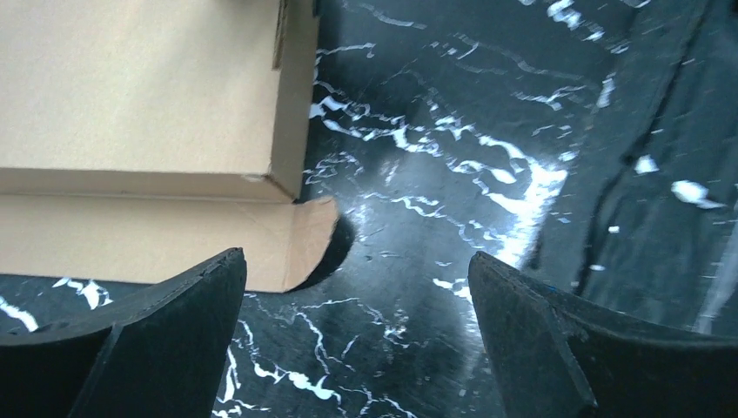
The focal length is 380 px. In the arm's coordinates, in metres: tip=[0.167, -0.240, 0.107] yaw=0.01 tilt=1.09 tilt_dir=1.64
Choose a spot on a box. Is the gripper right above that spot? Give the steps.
Box: pixel (130, 104)
Spot straight below the gripper: (376, 271)
Gap right in the picture ≈ -0.135 m
Gap up in the picture ≈ 0.091 m
Picture right, in the arm's axes = (cos(yaw), sin(yaw)) = (cos(0.01), sin(0.01)) = (1.000, 0.010)
Picture up, in the arm's axes = (-sin(yaw), cos(yaw)) = (-0.010, 1.000)
Move = gap right × picture right + gap up × picture up = -0.135 × (1.000, 0.010) + 0.091 × (-0.010, 1.000) = (-0.136, 0.090) m
Goal = tip + move = (0.167, -0.240) + (-0.136, 0.090) = (0.031, -0.150) m
Distance to move = √((-0.136)² + 0.090²) = 0.163 m
Lined up (within 0.02 m)? 0.163 ≥ 0.02, so no
